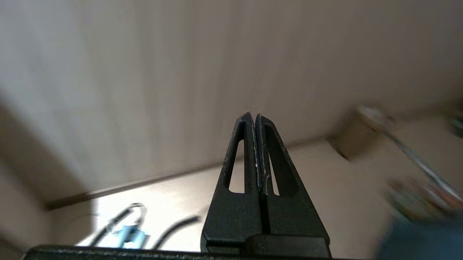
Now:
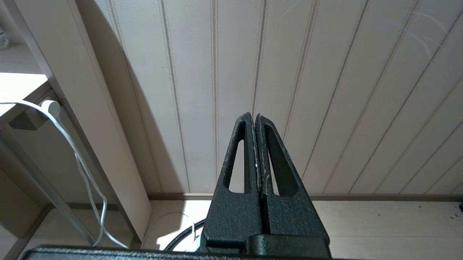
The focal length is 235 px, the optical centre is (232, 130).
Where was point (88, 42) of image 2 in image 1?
out of view
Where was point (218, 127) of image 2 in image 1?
[118, 116]
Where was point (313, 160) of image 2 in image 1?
[222, 135]
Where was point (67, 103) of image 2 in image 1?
out of view
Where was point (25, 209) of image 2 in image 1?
out of view
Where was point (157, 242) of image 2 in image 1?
hidden
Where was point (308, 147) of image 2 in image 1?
[215, 124]
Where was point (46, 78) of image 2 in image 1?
out of view
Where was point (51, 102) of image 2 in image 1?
out of view
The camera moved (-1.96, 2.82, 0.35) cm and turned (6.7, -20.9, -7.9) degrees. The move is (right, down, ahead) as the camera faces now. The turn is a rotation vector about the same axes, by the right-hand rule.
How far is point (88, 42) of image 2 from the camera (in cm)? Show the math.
Match in image 1: out of view, so can't triangulate
Depth ≈ 57.1 cm
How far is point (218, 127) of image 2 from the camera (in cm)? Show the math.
Match in image 1: (118, 116)
Lens distortion: small
With the camera's turn undone = (118, 116) rotated by (-6.7, 20.9, 7.9) degrees = (212, 135)
Shift in y = 135 − 127 = 8 px, too small to triangulate
Depth ≈ 79.6 cm
